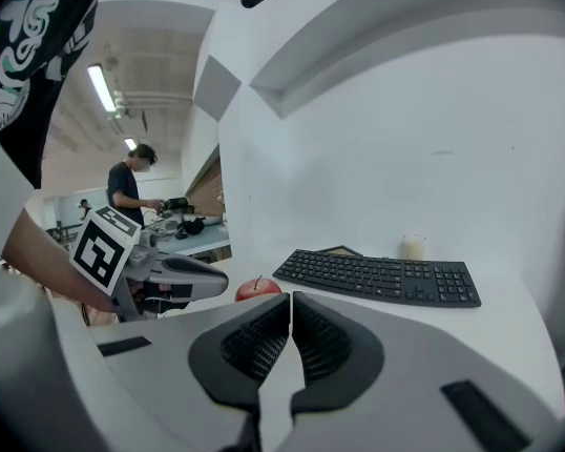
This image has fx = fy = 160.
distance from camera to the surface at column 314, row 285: 13.3 in
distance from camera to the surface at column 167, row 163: 165.7 in
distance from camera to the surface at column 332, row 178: 20.8 in
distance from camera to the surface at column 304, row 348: 3.5 in
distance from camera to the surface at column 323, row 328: 2.8 in
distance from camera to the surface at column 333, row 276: 13.3 in
